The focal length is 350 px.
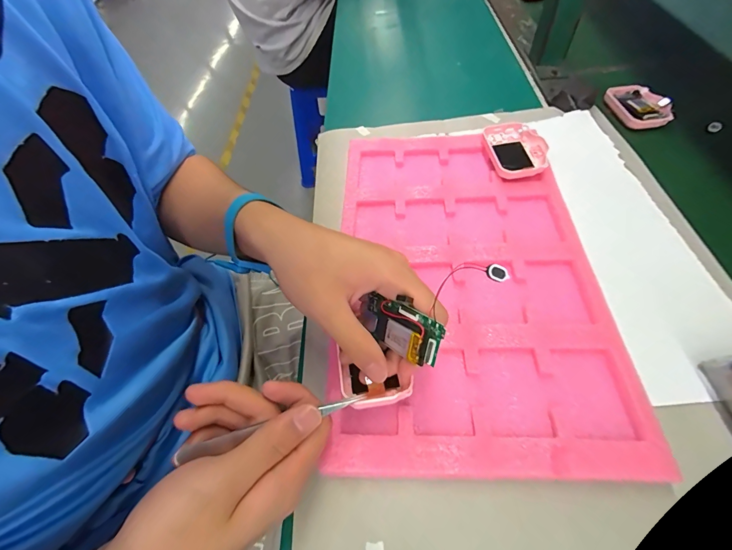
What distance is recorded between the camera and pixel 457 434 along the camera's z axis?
244 millimetres

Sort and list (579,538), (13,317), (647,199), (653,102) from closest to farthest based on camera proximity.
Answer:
1. (13,317)
2. (579,538)
3. (647,199)
4. (653,102)

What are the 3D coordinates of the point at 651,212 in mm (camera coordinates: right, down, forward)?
(296, -65, 357)

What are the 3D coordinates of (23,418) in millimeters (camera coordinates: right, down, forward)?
(-191, 80, 192)

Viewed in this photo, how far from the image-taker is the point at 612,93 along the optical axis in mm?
473

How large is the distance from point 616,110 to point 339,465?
1.787 ft

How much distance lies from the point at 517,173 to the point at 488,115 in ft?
0.472

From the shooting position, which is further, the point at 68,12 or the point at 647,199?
the point at 647,199

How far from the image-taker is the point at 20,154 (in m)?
0.192

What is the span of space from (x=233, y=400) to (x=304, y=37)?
3.563ft

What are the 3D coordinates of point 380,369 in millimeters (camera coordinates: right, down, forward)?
(10, 64, 234)

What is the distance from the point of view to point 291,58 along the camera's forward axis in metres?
1.024

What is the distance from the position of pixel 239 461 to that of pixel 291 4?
113.3cm

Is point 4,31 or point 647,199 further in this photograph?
point 647,199

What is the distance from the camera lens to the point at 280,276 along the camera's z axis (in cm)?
24.7

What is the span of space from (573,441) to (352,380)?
155mm

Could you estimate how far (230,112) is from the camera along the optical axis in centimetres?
193.5

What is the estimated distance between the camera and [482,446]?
23.7 centimetres

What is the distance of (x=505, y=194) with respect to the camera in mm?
370

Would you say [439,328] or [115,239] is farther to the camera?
[115,239]

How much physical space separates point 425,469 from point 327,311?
0.406ft

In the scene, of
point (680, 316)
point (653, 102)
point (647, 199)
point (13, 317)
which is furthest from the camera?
point (653, 102)

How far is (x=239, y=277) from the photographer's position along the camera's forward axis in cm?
50.1
